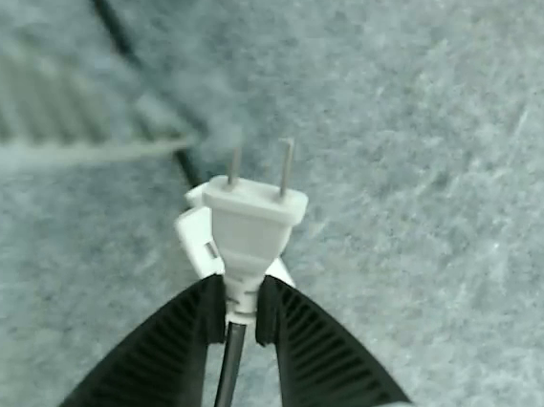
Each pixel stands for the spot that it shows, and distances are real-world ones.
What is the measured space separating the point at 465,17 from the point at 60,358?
224mm

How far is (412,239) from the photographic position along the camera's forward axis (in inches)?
7.22

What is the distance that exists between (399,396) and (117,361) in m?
0.057

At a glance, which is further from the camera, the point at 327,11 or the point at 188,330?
the point at 327,11

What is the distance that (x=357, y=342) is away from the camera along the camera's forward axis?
0.099 meters

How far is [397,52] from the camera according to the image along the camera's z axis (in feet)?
0.615

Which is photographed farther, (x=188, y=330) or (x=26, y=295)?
(x=26, y=295)

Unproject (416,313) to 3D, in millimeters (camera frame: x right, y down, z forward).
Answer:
(61, 47, 183)

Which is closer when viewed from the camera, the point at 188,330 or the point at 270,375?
the point at 188,330

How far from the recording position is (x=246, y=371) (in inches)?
7.12

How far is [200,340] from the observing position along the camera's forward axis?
105 mm

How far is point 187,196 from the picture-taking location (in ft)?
0.586

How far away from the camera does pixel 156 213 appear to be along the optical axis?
0.180 meters

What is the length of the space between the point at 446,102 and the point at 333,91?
0.050 meters

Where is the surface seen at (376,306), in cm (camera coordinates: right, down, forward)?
(4.4, 4.4, 18.3)

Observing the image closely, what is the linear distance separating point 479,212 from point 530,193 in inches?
0.99

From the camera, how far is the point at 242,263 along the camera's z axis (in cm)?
12.0

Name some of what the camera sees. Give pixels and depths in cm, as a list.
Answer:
- outlet socket [194, 234]: 16.3 cm
